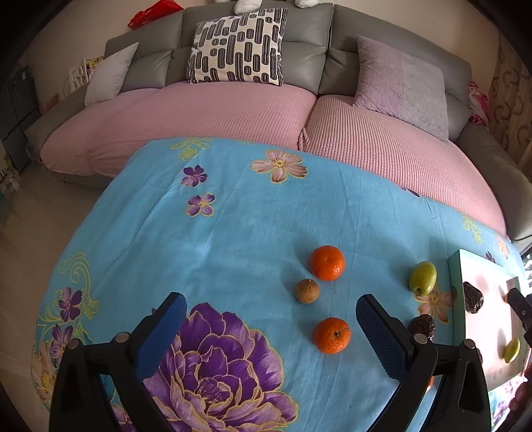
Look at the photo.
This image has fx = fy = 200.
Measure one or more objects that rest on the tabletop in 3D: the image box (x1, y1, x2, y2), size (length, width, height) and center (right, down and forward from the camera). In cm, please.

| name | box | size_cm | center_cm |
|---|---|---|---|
| brown longan fruit | [294, 278, 320, 304] | [2.3, 2.3, 1.7] | [4.2, 7.6, 19.4] |

